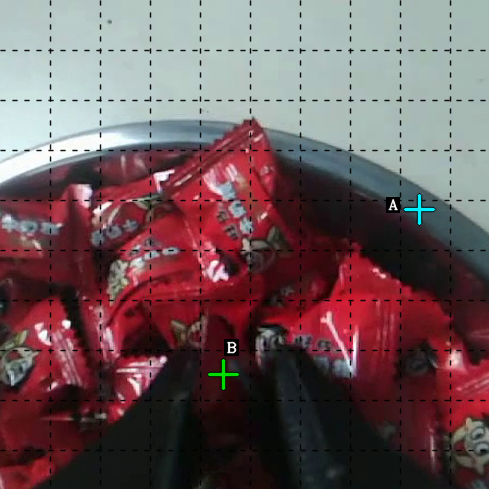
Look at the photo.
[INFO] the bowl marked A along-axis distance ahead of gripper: 17mm
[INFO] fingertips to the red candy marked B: 12mm
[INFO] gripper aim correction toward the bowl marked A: right 42mm, up 35mm
